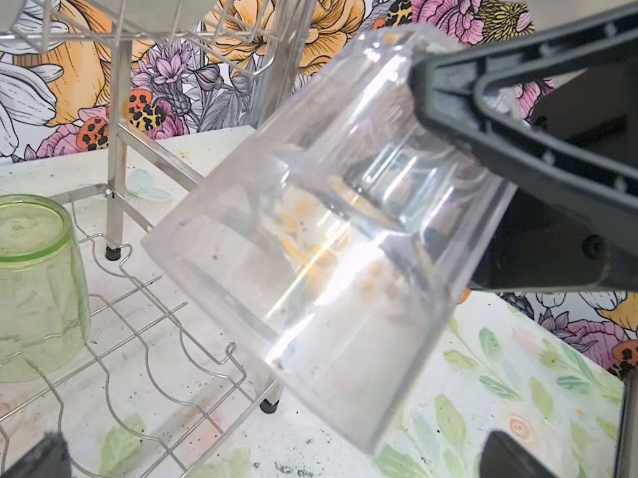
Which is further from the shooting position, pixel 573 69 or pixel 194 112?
pixel 194 112

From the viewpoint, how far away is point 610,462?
46.4cm

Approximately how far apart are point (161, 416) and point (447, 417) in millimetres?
275

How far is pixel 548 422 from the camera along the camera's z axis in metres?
0.477

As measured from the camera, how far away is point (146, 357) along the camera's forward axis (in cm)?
36.4

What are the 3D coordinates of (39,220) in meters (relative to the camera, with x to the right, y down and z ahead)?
(-0.178, -0.011, 0.247)

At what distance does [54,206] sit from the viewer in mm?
260

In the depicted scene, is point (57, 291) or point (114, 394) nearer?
point (57, 291)

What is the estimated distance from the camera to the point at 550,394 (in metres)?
0.513

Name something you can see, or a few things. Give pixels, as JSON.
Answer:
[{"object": "tilted glass", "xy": [316, 262]}]

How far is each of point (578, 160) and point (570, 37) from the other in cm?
3.1

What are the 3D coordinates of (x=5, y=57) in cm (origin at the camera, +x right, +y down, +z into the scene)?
(-37.8, -20.4, 45.7)

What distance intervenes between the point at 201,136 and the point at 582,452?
2.177ft

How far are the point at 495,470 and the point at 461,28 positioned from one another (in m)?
0.648

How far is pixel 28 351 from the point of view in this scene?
0.827ft

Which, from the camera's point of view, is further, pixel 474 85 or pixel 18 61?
pixel 18 61

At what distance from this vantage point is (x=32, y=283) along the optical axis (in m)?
0.232

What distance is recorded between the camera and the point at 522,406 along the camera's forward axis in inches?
18.92
